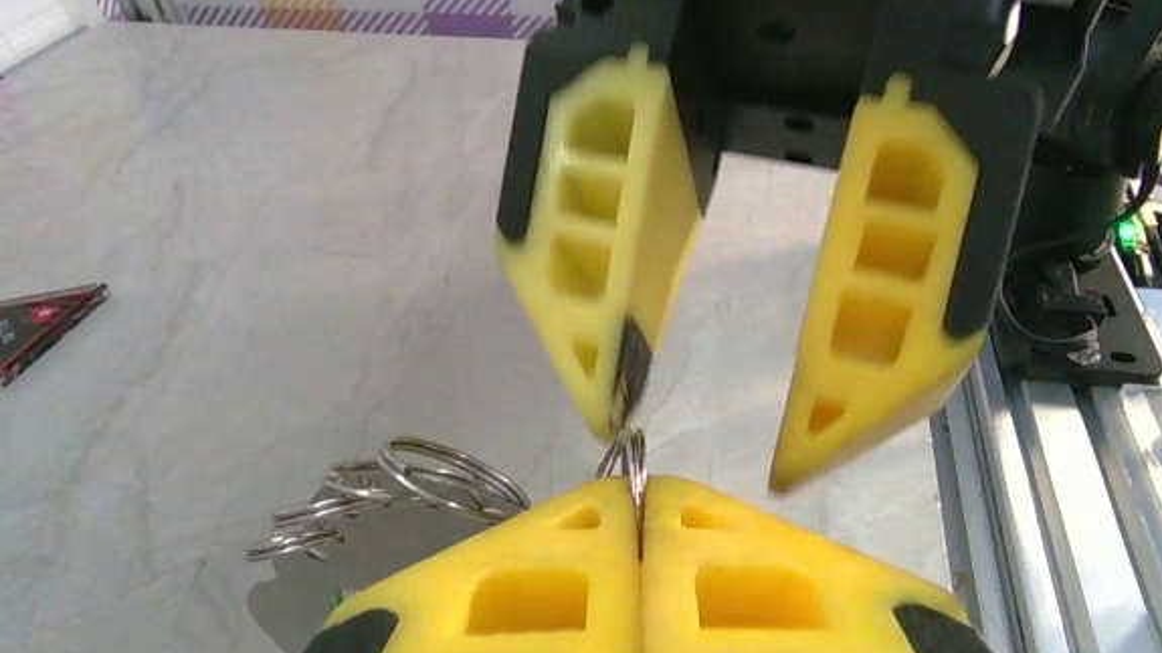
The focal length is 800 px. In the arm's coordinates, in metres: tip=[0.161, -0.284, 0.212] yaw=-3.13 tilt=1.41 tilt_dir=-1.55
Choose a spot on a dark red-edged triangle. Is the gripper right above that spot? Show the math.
Dark red-edged triangle: at (33, 322)
Going straight down, the gripper lands: below the image
Offset right in the image ≈ -0.316 m
Offset up in the image ≈ 0.244 m
Image right, in the arm's axes = (cos(yaw), sin(yaw)) = (cos(-3.13), sin(-3.13)) = (-1.000, -0.012)
Image up, in the arm's axes = (-sin(yaw), cos(yaw)) = (0.012, -1.000)
Move = offset right × image right + offset up × image up = -0.316 × (-1.000, -0.012) + 0.244 × (0.012, -1.000) = (0.319, -0.240) m
New position = tip + move = (0.161, -0.284) + (0.319, -0.240) = (0.480, -0.524) m
Distance to move = √(0.319² + (-0.240)²) = 0.399 m
Lined up (within 0.02 m)? 0.399 ≥ 0.02, so no
